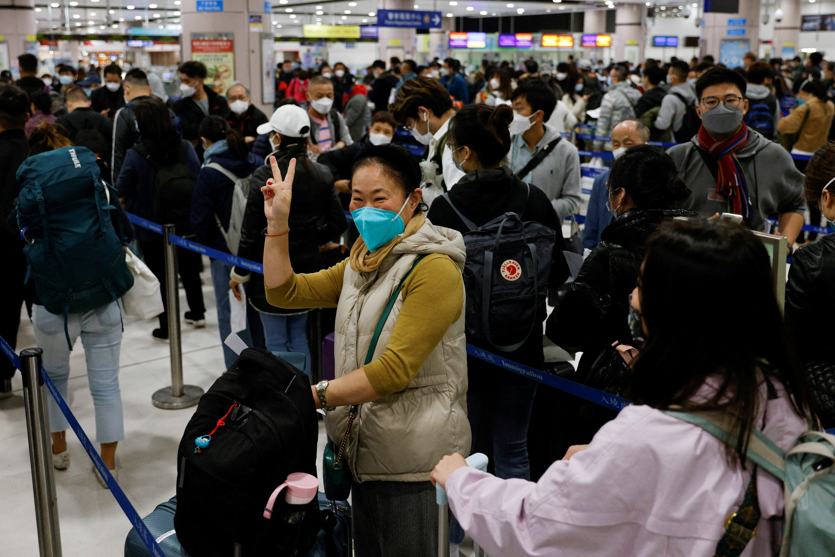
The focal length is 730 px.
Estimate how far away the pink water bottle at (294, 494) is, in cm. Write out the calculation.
Edge pixels: (264, 508), (318, 487)
Physical size ≈ 14.3 cm
Apparent size = √((318 - 264)² + (508 - 487)²) = 58 px
Depth = focal length · physical size / apparent size = 730 · 14.3 / 58 = 180.0 cm
